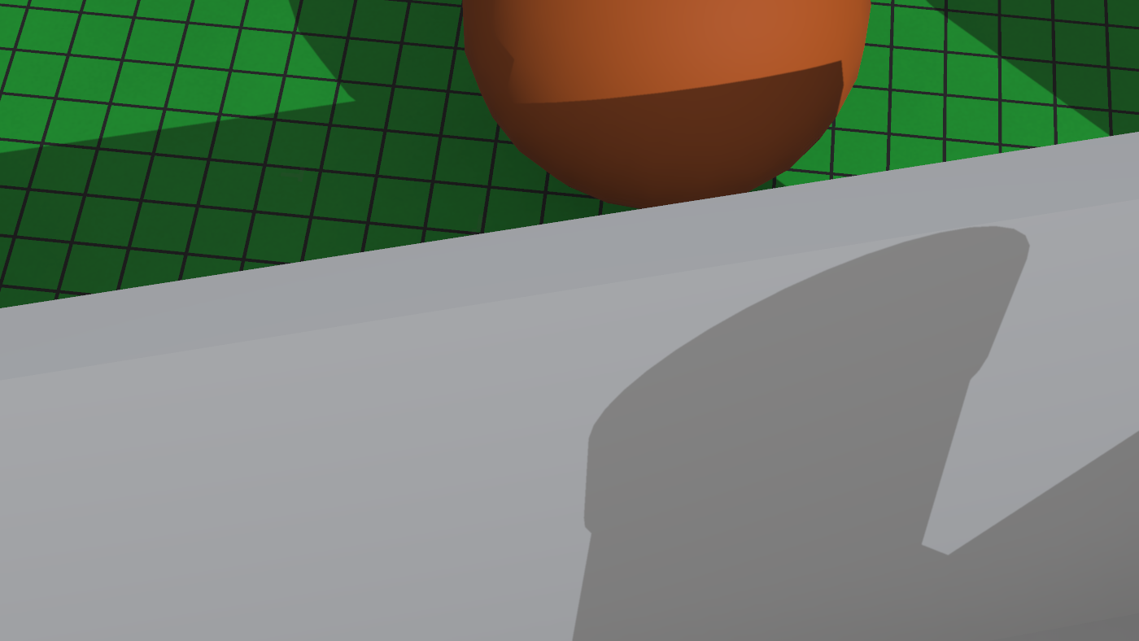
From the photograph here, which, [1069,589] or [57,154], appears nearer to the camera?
[1069,589]

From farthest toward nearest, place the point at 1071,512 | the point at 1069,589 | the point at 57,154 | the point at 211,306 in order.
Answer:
1. the point at 57,154
2. the point at 1069,589
3. the point at 1071,512
4. the point at 211,306

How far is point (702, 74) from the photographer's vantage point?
29.1cm

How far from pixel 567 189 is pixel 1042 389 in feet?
0.420

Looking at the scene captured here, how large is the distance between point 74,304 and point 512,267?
40 millimetres

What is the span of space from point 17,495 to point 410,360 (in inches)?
1.67

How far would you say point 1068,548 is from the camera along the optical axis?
0.268 meters

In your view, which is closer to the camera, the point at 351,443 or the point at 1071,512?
the point at 351,443

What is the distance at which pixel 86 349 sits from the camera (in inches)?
7.14

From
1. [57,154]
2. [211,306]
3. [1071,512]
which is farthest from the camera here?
[57,154]

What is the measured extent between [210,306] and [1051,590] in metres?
0.144

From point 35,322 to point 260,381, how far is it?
21 millimetres

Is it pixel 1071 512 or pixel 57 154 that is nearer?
pixel 1071 512

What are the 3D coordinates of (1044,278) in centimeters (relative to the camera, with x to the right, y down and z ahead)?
(4.8, -0.4, 20.2)

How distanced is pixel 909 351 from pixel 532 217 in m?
0.132

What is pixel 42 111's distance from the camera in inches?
13.50

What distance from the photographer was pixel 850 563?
25.7cm

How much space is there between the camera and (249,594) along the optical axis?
0.751 feet

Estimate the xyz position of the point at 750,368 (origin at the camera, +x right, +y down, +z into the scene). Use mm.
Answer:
(19, 5, 206)

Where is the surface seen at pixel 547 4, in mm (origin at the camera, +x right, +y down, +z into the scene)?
(-3, -46, 293)

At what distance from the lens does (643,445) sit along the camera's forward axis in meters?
0.216

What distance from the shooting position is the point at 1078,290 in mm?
206

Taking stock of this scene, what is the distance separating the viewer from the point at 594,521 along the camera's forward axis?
0.230 meters
